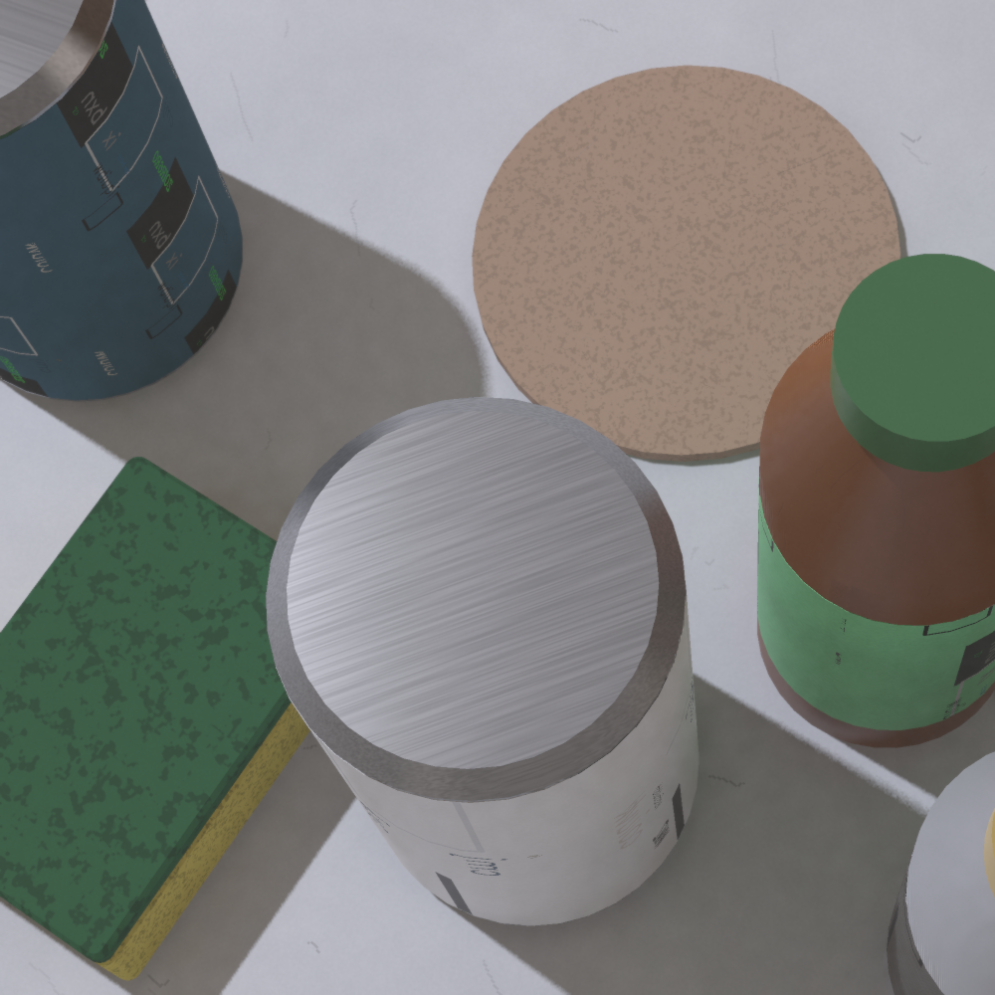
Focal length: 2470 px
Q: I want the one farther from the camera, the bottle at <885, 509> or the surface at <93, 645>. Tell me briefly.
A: The surface at <93, 645> is deeper.
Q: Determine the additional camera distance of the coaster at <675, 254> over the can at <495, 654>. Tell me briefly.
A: 149 mm behind.
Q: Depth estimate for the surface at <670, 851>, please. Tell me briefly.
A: It's 482 mm away.
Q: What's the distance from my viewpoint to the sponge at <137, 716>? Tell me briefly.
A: 477 mm, roughly.
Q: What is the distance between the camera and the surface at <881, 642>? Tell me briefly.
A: Depth: 421 mm.
